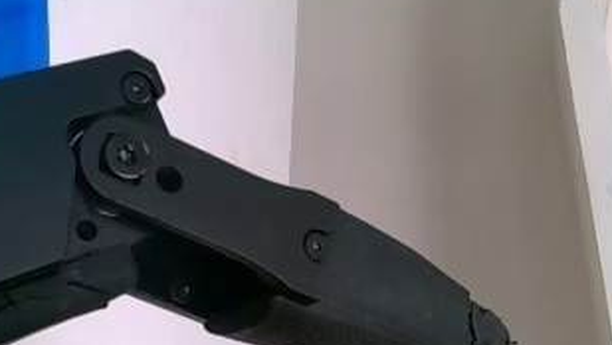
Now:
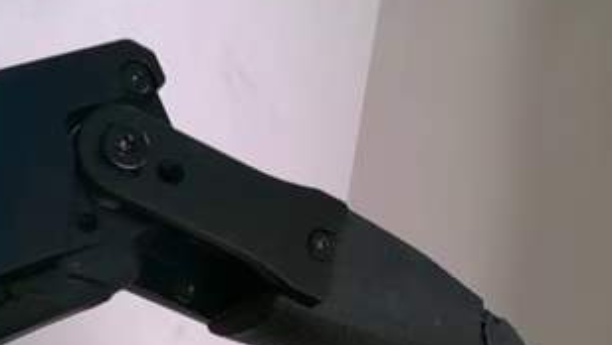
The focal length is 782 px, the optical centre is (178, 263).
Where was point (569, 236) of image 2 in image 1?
out of view
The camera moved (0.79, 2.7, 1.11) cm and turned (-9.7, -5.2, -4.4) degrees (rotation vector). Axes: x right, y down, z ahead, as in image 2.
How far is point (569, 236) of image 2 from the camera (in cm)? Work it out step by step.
Same point in image 1: out of view, so can't triangulate
Depth by eye ≈ 49.9 cm
